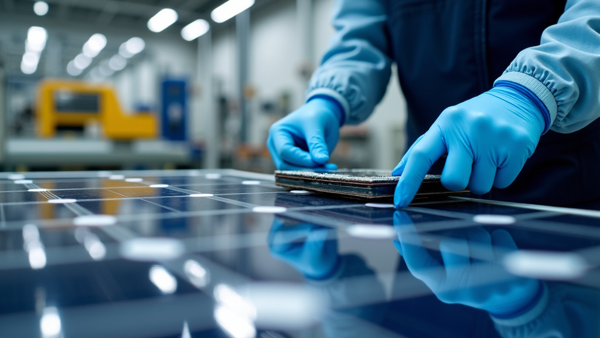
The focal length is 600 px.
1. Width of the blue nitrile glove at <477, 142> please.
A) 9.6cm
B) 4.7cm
A) 9.6cm
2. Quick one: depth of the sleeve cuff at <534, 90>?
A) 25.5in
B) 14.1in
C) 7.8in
A) 25.5in
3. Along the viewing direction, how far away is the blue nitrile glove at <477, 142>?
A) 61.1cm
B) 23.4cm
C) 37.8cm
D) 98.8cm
A) 61.1cm
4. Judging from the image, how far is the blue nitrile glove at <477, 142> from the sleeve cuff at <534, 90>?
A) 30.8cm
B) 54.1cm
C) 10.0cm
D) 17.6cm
C) 10.0cm
